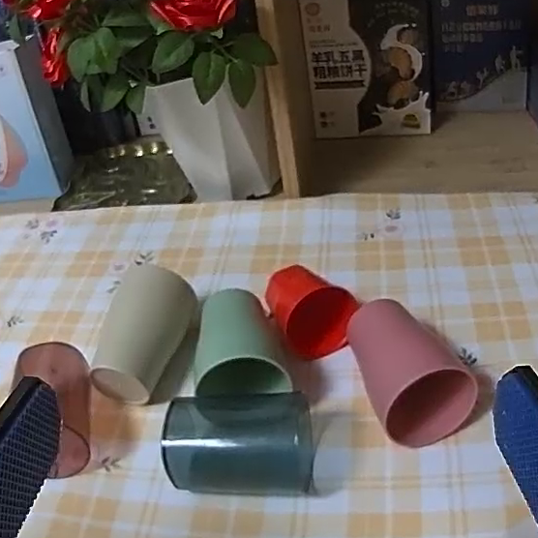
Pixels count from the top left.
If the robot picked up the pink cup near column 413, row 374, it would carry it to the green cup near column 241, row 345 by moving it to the left in the frame.
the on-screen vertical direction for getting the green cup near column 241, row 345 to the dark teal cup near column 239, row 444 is down
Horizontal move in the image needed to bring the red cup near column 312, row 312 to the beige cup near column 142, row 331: left.
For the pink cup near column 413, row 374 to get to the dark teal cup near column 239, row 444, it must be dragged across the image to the left.
